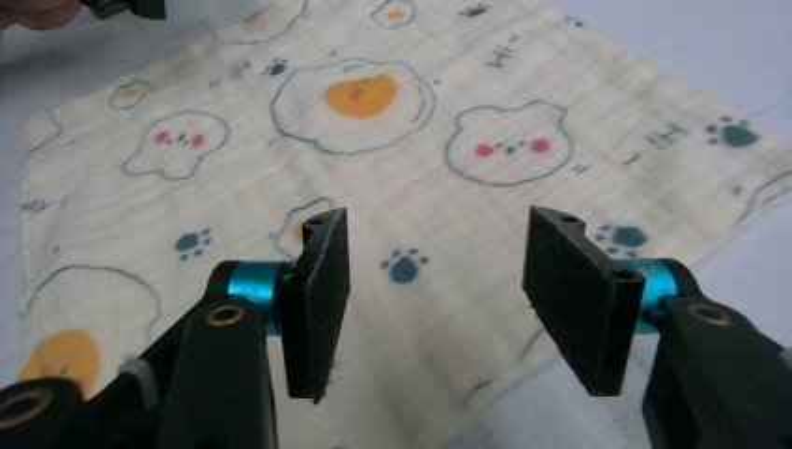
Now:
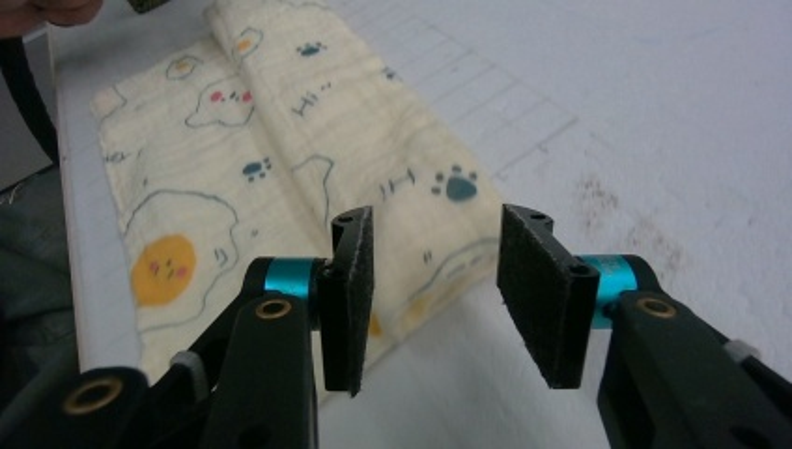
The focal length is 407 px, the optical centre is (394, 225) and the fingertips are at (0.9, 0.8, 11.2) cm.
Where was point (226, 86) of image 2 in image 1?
[176, 125]
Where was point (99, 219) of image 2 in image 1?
[5, 286]
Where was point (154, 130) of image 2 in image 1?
[85, 173]
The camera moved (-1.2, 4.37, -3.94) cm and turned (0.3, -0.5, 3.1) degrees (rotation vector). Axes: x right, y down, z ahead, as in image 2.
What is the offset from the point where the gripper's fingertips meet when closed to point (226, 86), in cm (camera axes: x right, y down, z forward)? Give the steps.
In image 1: (176, 125)
Lens distortion: small
Without the rotation = (176, 125) rotated by (-0.3, 0.5, -3.1) degrees = (176, 139)
Shift in y = 139 - 86 = 53 px
Pixels from centre = 139 - 225 = -86 px
Depth = (focal length · move down - pixels from centre · move ahead) / shift = (407 · 4.37 - (-86) · (-3.94)) / 53 = (1778.59 - 338.84) / 53 = 1439.75 / 53 = 27.2 cm
Right of the camera = (x - centre x) · depth / focal length = (226 - 394) · 27.2 / 407 = -11.2 cm
Down from the camera = (y - centre y) · depth / focal length = (86 - 225) · 27.2 / 407 = -9.3 cm
Offset = (right, down, depth) - fingertips = (-11.2, -9.3, 27.2) - (0.9, 0.8, 11.2) = (-12.1, -10.1, 16.0) cm
Between the fingers? no
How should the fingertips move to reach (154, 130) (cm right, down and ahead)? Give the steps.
In image 1: (85, 173)
Lens distortion: small
Without the rotation = (85, 173) rotated by (-0.3, 0.5, -3.1) degrees = (88, 192)
Shift in x = 88 - 154 = -66 px
Pixels from centre = 88 - 394 = -306 px
Depth = (focal length · move right - pixels from centre · move ahead) / shift = (407 · (-1.2) - (-306) · (-3.94)) / (-66) = (-488.4 - 1205.64) / (-66) = -1694.04 / (-66) = 25.7 cm
Right of the camera ≈ -15.3 cm
Down from the camera ≈ -6.1 cm
Offset = (right, down, depth) - fingertips = (-15.3, -6.1, 25.7) - (0.9, 0.8, 11.2) = (-16.2, -6.9, 14.5) cm
Between the fingers? no
